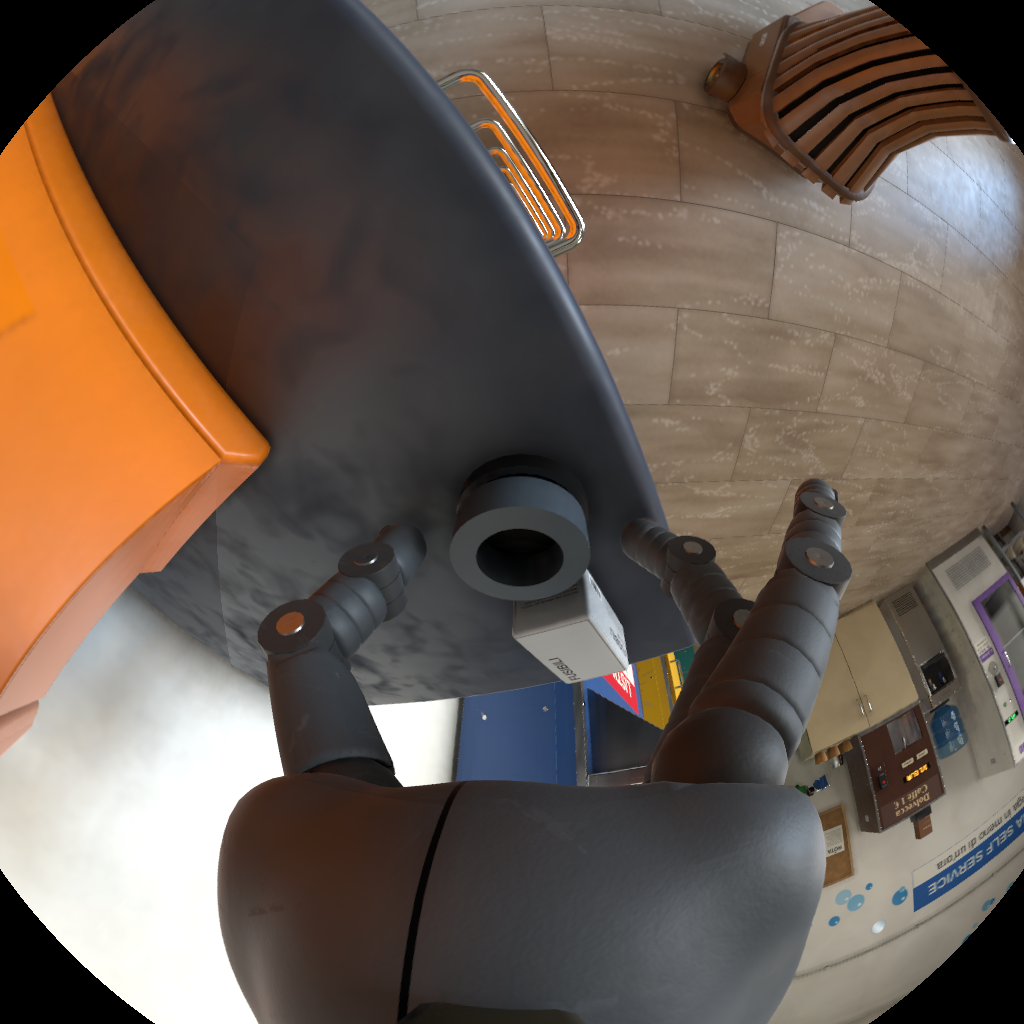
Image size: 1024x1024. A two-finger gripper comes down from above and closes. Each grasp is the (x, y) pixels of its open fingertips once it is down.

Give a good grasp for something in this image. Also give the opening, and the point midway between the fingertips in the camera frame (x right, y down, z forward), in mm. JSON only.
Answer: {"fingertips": [[429, 517], [617, 520]], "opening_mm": 70, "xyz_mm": [4, 3, 138]}

